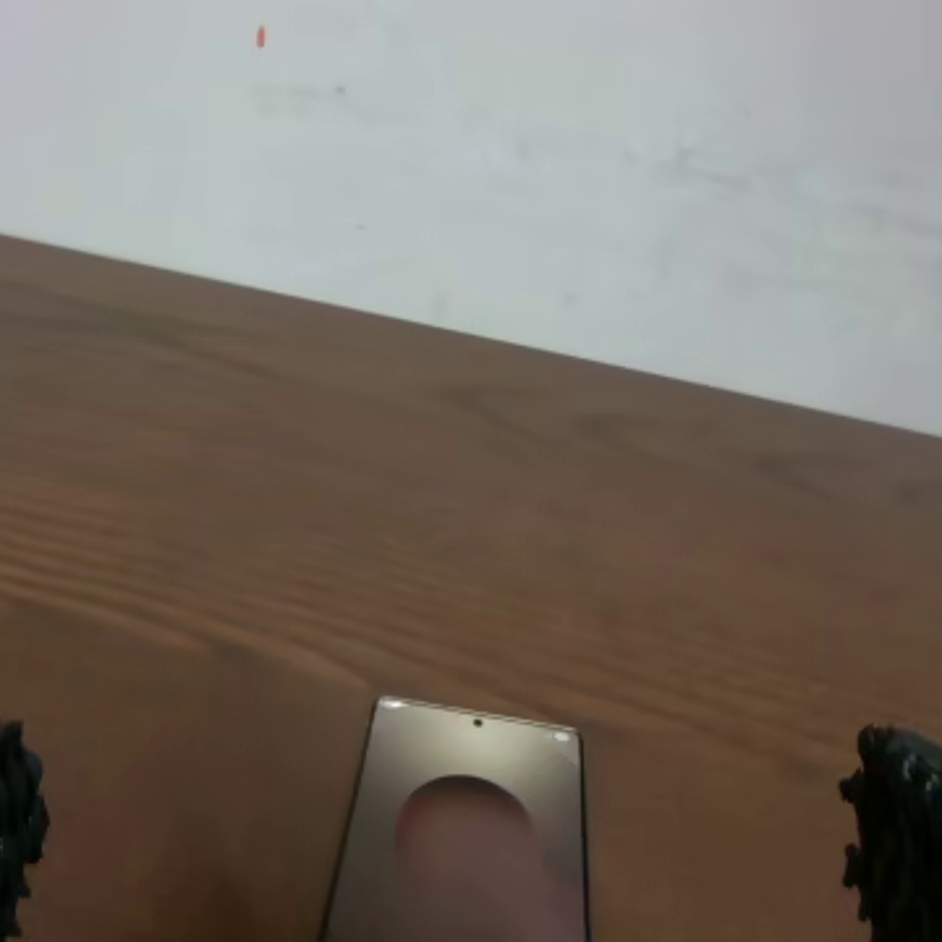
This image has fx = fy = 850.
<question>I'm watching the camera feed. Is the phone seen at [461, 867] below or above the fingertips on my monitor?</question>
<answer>Below.</answer>
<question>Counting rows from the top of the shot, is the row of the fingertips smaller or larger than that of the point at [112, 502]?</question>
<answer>Larger.</answer>
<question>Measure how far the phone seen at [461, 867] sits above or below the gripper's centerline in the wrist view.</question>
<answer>Down by 15.7 centimetres.</answer>
